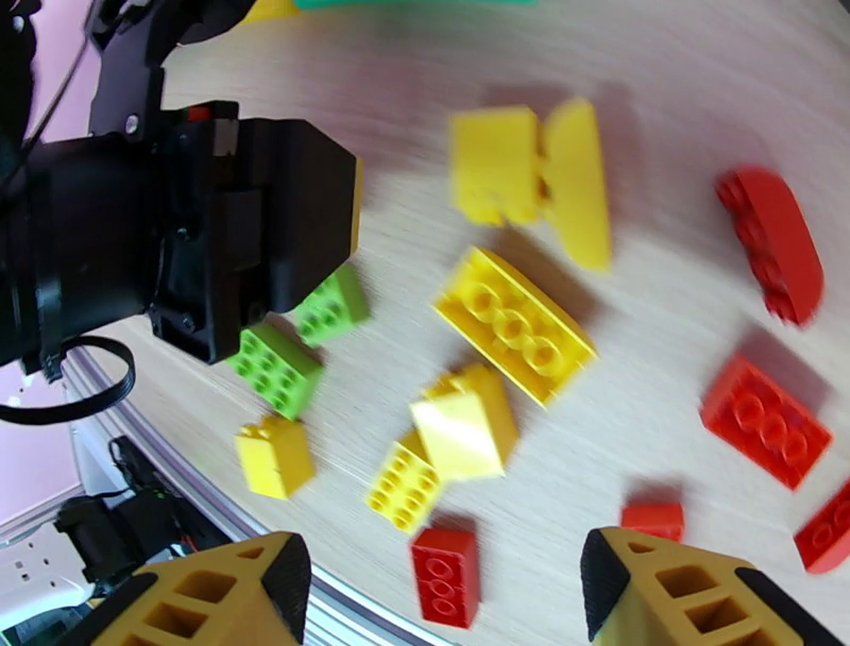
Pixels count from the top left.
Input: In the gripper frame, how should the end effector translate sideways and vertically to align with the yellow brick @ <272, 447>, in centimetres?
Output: left 9.6 centimetres, then down 7.9 centimetres
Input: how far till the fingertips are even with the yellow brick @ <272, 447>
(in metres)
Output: about 0.122 metres
